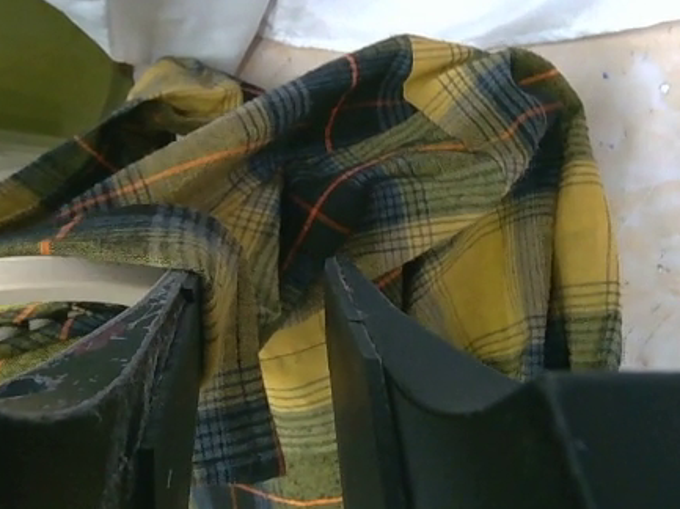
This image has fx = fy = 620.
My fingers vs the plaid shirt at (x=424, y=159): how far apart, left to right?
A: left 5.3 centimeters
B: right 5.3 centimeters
B: right 5.3 centimeters
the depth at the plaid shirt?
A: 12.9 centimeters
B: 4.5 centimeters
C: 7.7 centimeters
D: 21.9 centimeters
D: 21.9 centimeters
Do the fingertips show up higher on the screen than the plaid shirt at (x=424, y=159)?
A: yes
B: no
B: no
